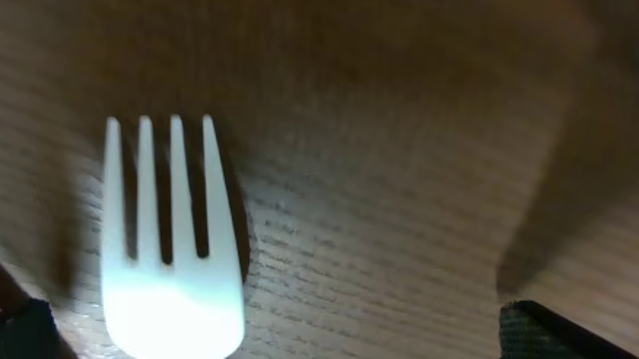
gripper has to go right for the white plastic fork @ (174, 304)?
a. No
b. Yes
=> a
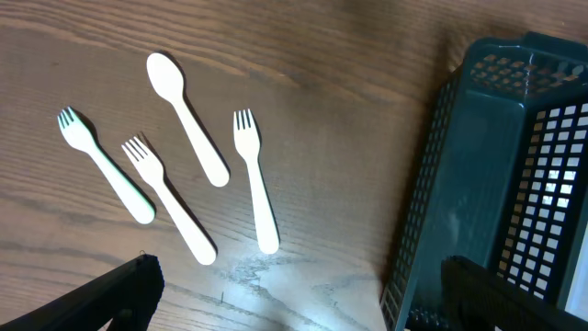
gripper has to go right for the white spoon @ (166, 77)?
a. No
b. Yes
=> a
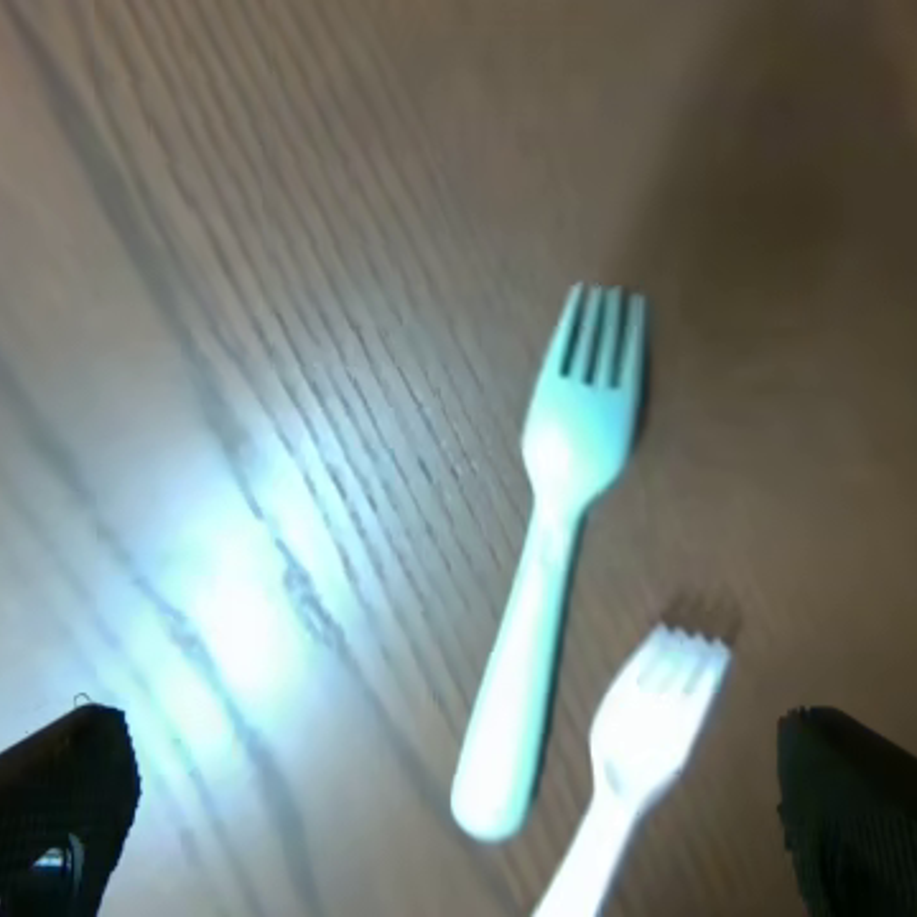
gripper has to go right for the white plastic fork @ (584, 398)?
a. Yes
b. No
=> a
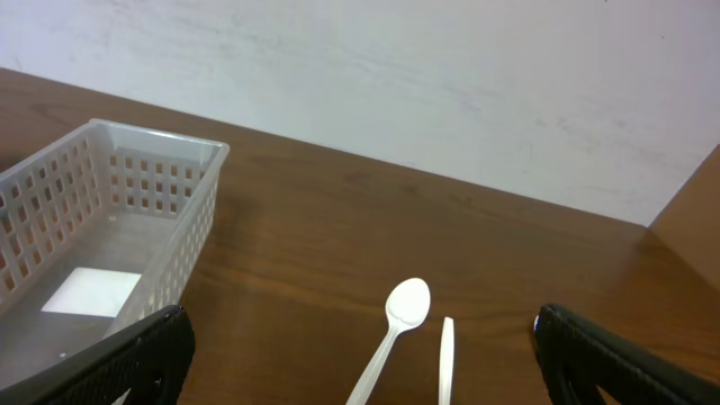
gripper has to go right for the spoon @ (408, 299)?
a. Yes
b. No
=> a
